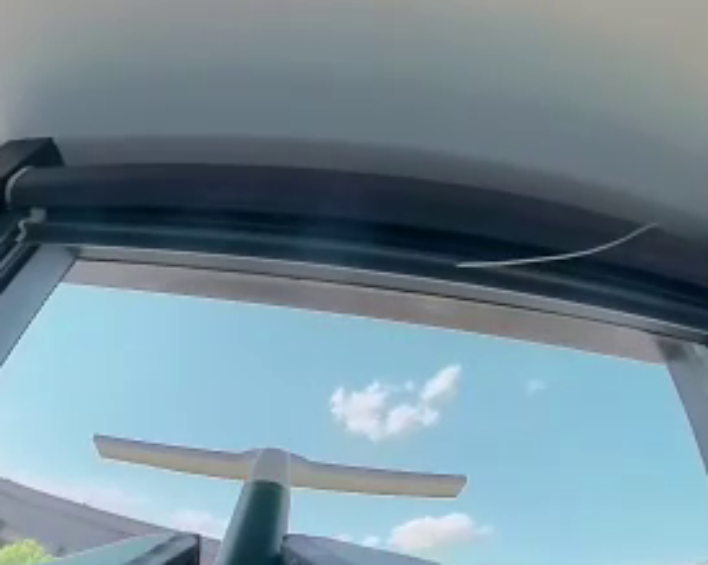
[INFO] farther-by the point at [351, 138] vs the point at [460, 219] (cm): 7
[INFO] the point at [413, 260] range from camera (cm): 32
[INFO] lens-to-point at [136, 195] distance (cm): 31
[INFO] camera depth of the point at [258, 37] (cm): 33
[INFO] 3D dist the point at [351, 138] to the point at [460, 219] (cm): 15
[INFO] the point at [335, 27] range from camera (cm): 33
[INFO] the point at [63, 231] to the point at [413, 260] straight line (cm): 31
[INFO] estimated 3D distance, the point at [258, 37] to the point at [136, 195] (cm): 18
